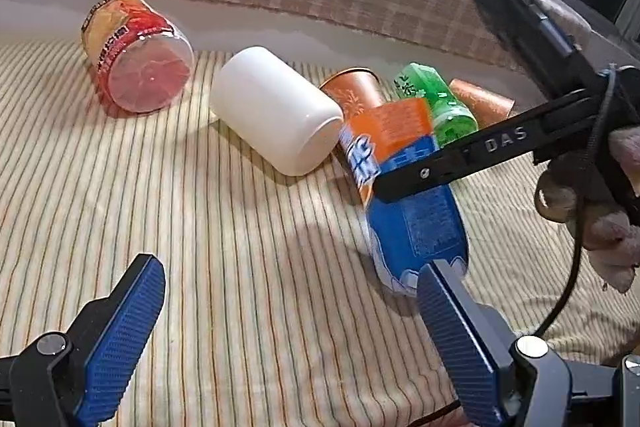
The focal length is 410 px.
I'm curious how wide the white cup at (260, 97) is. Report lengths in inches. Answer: Something like 2.7 in.
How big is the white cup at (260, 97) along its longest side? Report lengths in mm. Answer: Roughly 112 mm at its longest.
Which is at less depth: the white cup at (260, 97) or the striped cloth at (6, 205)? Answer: Looks like the striped cloth.
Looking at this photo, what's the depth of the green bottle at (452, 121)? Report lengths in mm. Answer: 383 mm or so.
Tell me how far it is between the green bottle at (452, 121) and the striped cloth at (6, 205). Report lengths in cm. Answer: ~39.8 cm
